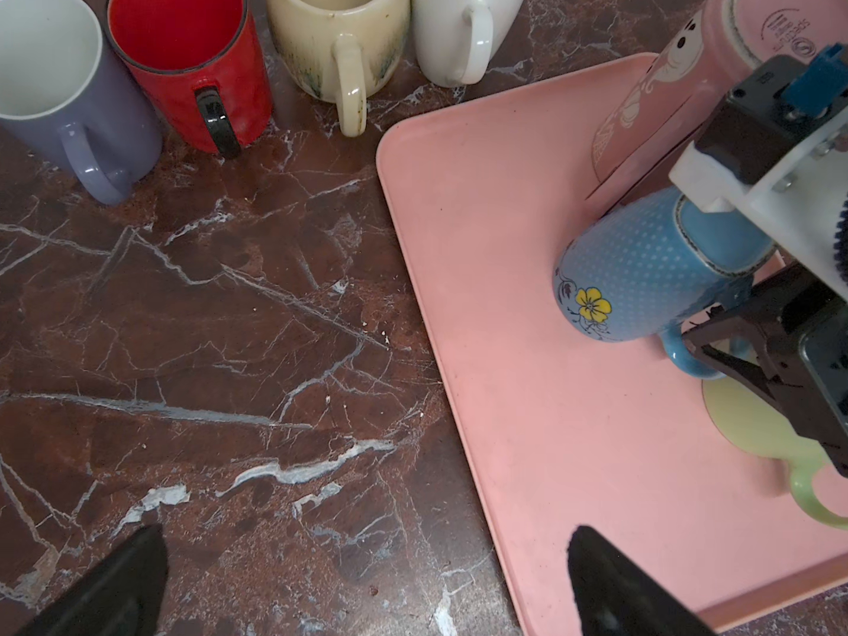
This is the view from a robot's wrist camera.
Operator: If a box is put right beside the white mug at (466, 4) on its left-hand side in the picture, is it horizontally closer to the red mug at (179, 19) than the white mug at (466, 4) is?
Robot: yes
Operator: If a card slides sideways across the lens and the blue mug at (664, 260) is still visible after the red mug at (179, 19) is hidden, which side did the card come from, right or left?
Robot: left
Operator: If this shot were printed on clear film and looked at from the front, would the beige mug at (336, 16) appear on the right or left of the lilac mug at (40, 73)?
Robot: right
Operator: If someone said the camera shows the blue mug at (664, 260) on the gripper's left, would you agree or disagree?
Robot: disagree
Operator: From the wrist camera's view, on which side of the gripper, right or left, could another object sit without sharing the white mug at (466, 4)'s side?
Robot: left
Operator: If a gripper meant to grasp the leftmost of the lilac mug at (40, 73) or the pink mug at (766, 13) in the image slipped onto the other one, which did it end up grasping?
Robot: the pink mug
